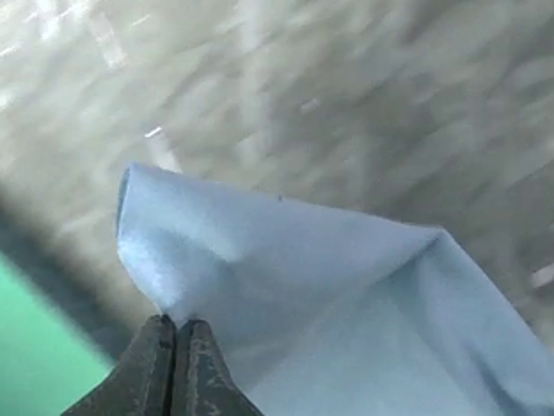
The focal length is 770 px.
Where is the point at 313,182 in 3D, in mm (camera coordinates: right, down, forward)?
(10, -7, 215)

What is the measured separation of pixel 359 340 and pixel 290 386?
0.060ft

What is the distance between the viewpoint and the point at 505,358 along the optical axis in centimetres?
16.8

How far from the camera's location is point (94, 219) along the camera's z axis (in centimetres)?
22.3

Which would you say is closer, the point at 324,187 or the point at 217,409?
the point at 217,409

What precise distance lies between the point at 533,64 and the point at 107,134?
11.4cm

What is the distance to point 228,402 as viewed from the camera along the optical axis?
0.099m

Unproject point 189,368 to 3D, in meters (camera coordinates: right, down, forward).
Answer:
(-0.013, 0.024, 0.112)

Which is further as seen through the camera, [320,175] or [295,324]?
[320,175]

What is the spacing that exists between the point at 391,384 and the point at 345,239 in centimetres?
3.8

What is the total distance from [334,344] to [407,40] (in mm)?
83

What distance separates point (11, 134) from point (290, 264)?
108 millimetres

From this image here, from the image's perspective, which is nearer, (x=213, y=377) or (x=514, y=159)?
(x=213, y=377)

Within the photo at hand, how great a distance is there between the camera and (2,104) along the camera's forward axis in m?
0.212

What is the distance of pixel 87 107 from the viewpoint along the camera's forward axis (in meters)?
0.211

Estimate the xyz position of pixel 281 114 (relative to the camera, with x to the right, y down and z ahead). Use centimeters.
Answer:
(0.1, -2.5, 20.9)

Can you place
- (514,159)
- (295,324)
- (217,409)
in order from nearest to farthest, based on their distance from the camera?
(217,409) < (295,324) < (514,159)

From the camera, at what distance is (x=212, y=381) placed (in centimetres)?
10.7

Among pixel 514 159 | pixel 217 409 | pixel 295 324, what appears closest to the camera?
pixel 217 409

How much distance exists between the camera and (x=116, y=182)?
0.218 meters

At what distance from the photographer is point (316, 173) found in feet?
0.704

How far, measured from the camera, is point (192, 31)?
0.203m

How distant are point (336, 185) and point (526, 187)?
0.051 m
